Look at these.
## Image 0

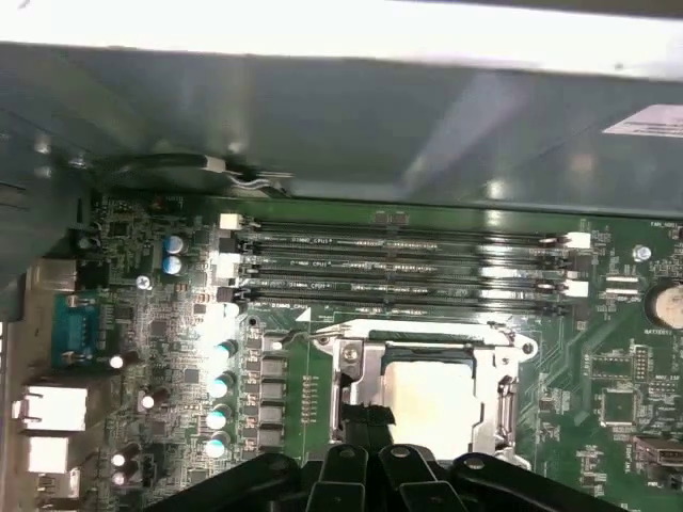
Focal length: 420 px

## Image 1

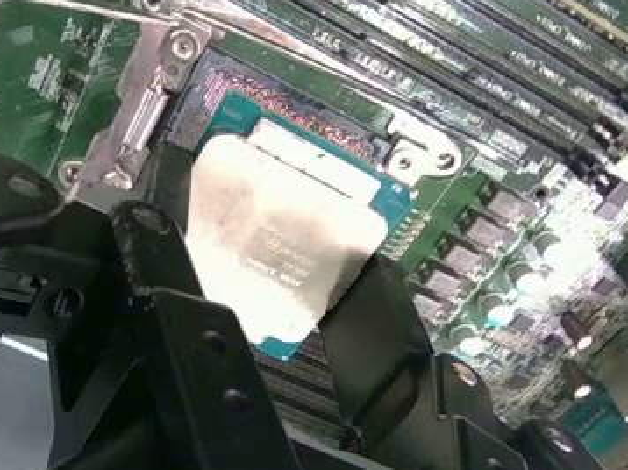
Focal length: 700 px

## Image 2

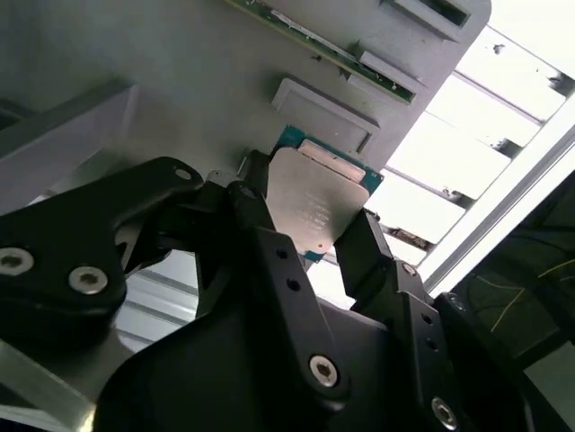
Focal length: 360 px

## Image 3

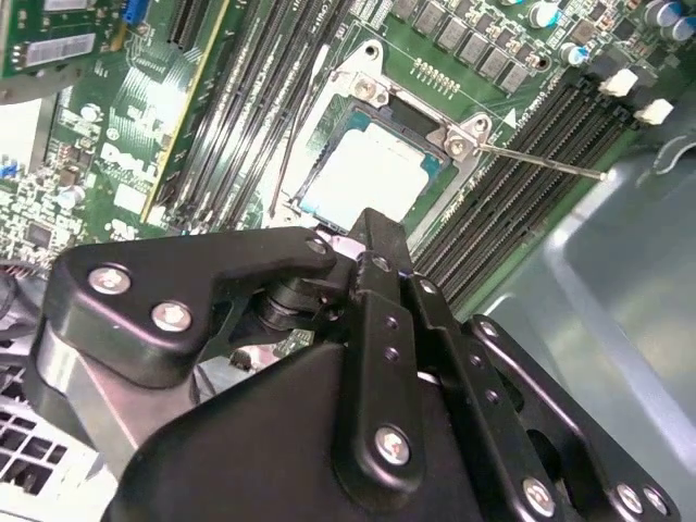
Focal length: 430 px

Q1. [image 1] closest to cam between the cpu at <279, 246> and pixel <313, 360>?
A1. cpu at <279, 246>

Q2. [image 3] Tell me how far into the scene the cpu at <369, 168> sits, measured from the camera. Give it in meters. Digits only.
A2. 0.190

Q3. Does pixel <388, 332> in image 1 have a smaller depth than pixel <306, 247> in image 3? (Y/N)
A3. N

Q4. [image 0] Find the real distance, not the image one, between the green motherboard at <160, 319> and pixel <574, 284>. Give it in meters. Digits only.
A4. 0.185

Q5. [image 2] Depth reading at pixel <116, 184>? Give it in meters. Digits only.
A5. 0.089

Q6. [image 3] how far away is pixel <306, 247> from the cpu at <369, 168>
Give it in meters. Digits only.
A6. 0.087

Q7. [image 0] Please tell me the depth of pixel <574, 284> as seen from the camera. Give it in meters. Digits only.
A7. 0.180

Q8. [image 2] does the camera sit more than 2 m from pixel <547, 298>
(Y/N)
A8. N

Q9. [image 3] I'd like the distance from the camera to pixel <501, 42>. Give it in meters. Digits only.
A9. 0.170

